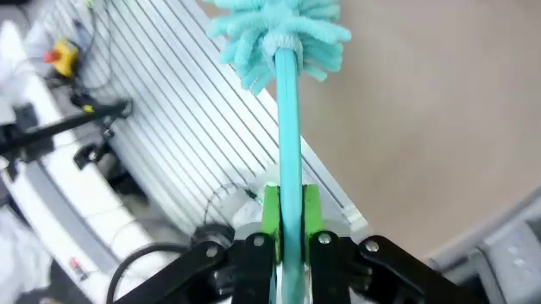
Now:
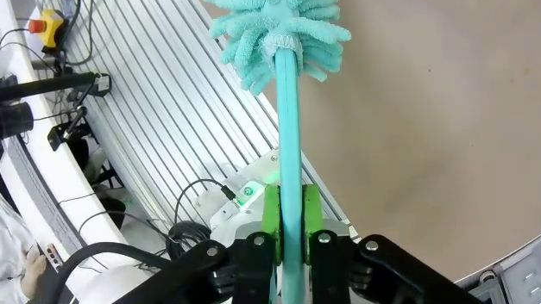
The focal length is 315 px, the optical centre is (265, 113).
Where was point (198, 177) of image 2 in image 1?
[219, 183]
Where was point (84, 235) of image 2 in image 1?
[115, 246]
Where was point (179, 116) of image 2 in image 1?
[199, 131]
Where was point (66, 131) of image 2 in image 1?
[93, 152]
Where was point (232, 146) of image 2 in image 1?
[250, 154]
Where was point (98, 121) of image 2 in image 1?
[119, 140]
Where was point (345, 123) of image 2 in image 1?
[349, 133]
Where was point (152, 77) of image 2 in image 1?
[173, 99]
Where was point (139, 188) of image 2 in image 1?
[162, 196]
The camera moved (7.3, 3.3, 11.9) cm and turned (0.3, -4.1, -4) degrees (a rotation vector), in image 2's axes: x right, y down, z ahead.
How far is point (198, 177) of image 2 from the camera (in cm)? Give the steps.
Same point in image 1: (219, 183)
Lens distortion: small
Corrected for the turn = (219, 183) rotated by (-0.3, 4.1, 4) degrees = (237, 182)
Disparity in x = 237 − 198 = 39 px
Pixels from centre = 237 − 265 = -28 px
Depth = (focal length × move right − pixels from centre × move ahead) / disparity = (315 × 7.3 − (-28) × 11.9) / 39 = (2299.5 − (-333.2)) / 39 = 2632.7 / 39 = 67.5 cm
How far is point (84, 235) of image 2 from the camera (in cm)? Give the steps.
Same point in image 1: (115, 246)
Lens distortion: too large to triangulate
Estimated depth ≈ 70.0 cm
